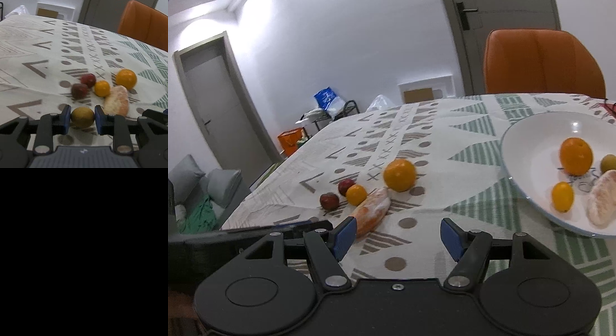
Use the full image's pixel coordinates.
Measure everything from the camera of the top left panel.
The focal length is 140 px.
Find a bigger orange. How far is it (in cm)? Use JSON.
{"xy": [125, 79], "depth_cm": 22.6}
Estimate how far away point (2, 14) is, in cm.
142.9
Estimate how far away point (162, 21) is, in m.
0.724
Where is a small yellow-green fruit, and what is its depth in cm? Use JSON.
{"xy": [82, 117], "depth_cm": 13.0}
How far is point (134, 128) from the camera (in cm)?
9.2
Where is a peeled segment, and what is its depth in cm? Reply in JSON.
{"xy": [117, 100], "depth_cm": 19.4}
